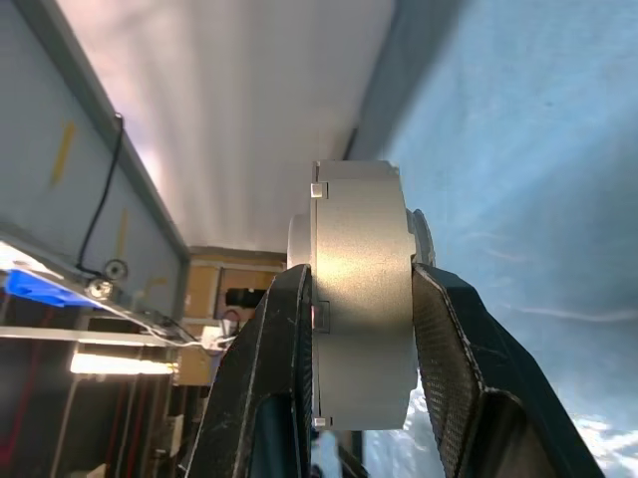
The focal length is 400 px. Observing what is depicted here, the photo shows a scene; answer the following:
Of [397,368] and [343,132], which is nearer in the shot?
[397,368]

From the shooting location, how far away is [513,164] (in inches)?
8.84

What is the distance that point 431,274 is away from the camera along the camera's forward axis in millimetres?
86

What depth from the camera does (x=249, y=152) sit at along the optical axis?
2.759 feet

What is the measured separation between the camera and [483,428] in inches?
2.44

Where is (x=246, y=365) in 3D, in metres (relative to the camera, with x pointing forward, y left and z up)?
(0.066, 0.011, -0.021)

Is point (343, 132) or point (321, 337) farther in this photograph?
point (343, 132)

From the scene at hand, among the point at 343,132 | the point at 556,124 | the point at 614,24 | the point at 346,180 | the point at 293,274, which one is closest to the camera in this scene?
the point at 293,274

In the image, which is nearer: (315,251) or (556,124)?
(315,251)

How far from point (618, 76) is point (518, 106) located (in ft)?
0.225

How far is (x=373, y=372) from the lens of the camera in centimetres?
9.8

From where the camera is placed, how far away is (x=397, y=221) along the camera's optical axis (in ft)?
0.330

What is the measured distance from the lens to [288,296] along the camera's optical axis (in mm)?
80

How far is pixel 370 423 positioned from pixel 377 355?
23 millimetres

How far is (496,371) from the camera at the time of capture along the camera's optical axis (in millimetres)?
62

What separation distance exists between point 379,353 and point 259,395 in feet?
0.141

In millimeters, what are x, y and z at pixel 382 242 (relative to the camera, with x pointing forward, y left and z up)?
(97, -17, -1)

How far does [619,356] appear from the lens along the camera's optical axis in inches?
5.68

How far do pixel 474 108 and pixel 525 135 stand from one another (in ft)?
0.243

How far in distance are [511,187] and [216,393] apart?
0.702ft

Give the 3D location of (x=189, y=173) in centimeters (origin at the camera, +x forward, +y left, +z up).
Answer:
(89.5, 28.4, 15.2)

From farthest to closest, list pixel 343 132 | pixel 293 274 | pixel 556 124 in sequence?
pixel 343 132
pixel 556 124
pixel 293 274
